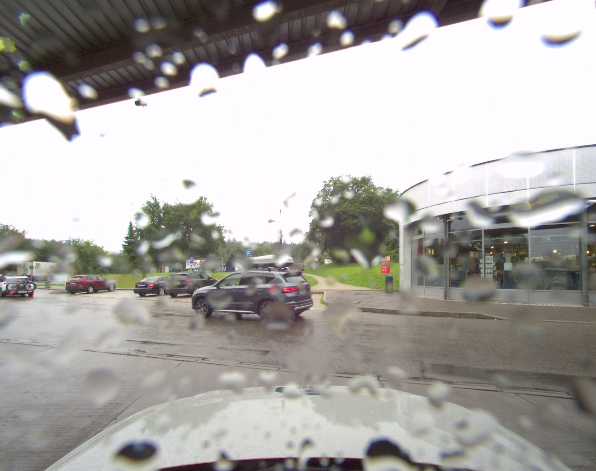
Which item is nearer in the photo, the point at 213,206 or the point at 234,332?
the point at 234,332

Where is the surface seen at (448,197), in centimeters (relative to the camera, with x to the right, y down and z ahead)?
(644, -157, 1369)

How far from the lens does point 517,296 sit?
11699 millimetres

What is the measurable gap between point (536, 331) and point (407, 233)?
32.7 ft

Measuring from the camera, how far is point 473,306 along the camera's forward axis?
1065 centimetres

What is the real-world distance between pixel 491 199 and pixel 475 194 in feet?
2.12

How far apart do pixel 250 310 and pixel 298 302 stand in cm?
158

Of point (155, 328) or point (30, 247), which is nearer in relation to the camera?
point (155, 328)

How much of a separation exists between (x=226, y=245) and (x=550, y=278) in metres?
50.3

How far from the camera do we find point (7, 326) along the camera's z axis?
28.8 feet

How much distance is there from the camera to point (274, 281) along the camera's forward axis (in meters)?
9.28

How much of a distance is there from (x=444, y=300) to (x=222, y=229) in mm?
46990

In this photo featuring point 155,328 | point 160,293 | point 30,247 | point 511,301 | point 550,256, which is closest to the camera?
point 155,328

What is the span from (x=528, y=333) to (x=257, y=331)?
6.33m

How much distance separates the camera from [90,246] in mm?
71841

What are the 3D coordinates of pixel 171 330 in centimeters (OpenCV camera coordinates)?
(-335, 249, 810)

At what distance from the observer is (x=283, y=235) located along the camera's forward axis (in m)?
23.3

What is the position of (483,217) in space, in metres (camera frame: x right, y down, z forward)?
(7.42, -0.69, 12.75)

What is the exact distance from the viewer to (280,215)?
23.8 metres

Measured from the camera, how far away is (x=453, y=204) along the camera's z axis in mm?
13445

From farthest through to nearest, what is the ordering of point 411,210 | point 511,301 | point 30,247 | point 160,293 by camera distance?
point 30,247
point 160,293
point 411,210
point 511,301

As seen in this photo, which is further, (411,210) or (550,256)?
(550,256)

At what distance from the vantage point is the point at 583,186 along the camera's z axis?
10.9 metres
